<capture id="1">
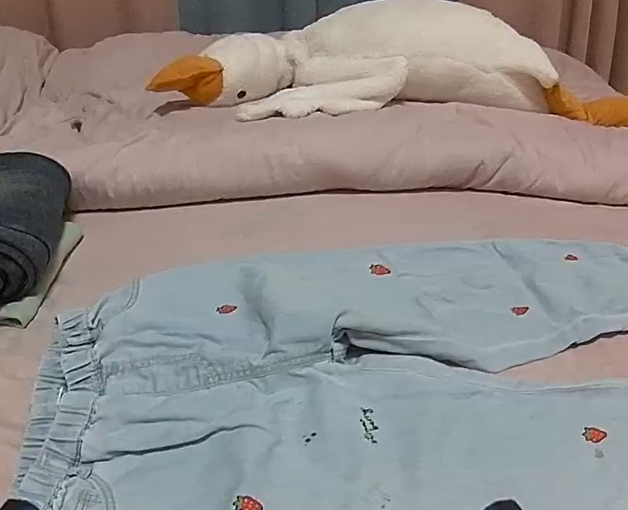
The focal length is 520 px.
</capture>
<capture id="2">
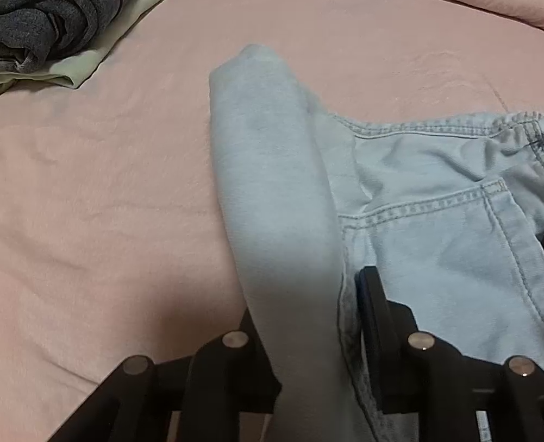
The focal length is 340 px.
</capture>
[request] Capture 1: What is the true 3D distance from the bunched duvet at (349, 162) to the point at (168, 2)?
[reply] About 89.6cm.
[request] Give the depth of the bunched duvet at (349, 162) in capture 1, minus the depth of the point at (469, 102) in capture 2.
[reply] 37.6cm.
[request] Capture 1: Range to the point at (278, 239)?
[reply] About 50.7cm.
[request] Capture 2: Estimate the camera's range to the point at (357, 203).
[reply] About 13.7cm.
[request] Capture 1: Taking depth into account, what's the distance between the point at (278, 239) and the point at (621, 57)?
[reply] About 127.5cm.
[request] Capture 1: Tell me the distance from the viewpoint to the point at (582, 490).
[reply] About 24.1cm.
